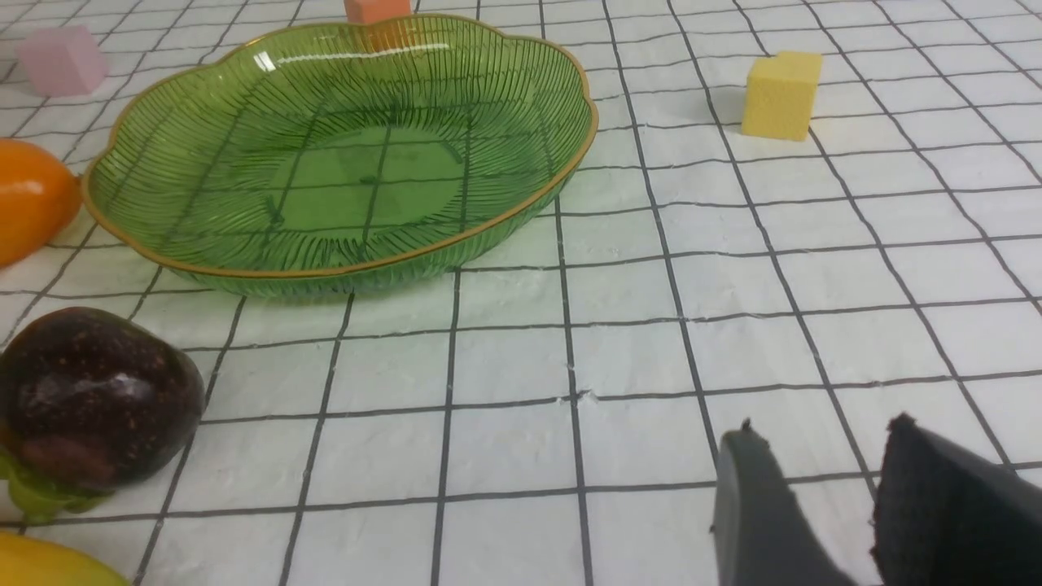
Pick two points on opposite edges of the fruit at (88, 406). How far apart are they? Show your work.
Actual size ≈ 5.5 cm
Endpoints: (49, 479), (134, 325)
Size in the image = sqrt((134 - 49)^2 + (479 - 325)^2) = 176 px
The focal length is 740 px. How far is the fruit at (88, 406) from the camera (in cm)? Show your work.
Distance = focal length * actual size / size in the image = 740 * 5.5 / 176 = 23.1 cm
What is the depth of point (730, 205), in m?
0.36
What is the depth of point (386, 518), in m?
0.24
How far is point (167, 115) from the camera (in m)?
0.40
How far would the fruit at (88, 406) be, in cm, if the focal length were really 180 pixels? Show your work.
Distance = focal length * actual size / size in the image = 180 * 5.5 / 176 = 5.6 cm
